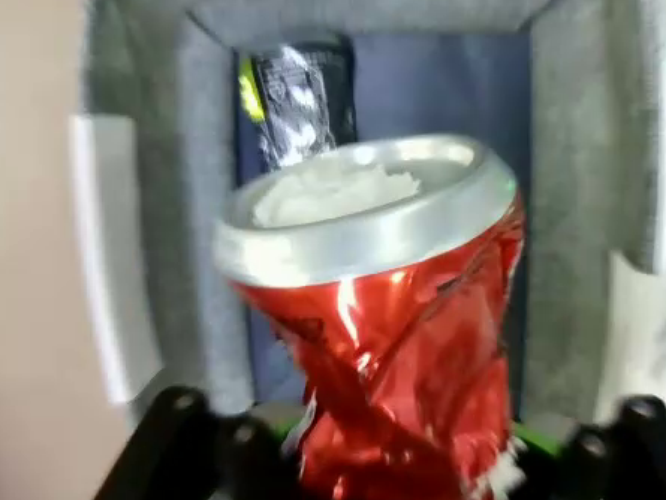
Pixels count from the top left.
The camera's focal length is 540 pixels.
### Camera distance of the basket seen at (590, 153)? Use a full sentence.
The range from the camera to the basket seen at (590, 153) is 23.2 cm.

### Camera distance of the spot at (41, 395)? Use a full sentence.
The range from the camera to the spot at (41, 395) is 37.3 cm.

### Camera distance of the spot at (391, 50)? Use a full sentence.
The range from the camera to the spot at (391, 50) is 26.7 cm.

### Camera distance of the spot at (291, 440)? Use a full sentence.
The range from the camera to the spot at (291, 440) is 10.1 cm.

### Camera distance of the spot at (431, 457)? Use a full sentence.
The range from the camera to the spot at (431, 457) is 8.6 cm.

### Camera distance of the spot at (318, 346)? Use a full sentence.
The range from the camera to the spot at (318, 346) is 8.4 cm.

